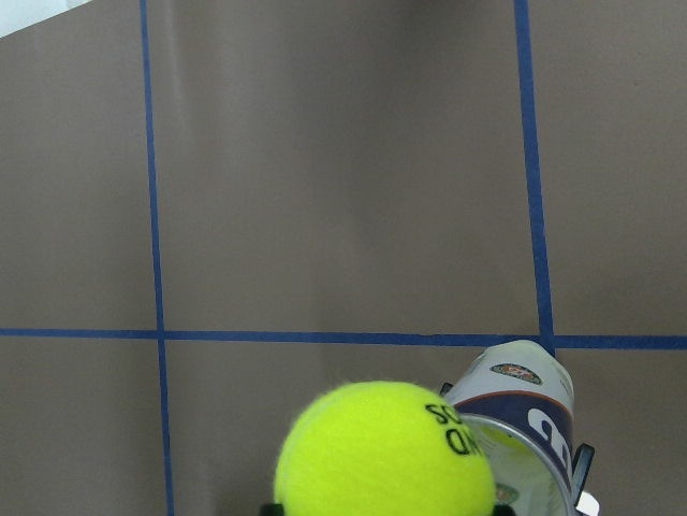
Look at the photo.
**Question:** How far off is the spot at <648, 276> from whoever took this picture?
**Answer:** approx. 13.9 inches

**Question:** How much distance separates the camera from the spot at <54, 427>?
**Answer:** approx. 25.0 inches

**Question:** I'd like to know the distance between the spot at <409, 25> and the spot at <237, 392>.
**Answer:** approx. 15.2 inches

